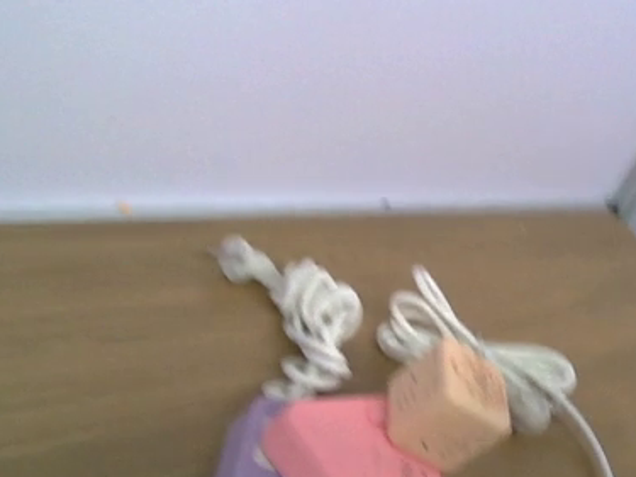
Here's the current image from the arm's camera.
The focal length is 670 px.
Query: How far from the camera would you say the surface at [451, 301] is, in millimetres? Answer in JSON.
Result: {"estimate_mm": 603}
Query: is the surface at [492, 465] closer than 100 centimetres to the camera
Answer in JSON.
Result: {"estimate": true}
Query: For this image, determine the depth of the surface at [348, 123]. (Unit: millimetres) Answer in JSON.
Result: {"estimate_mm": 640}
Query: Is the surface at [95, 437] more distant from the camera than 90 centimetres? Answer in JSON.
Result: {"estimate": false}
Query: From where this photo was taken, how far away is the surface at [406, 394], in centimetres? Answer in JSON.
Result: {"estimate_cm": 40.9}
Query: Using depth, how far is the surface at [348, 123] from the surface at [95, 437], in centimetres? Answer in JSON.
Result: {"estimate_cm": 36.2}
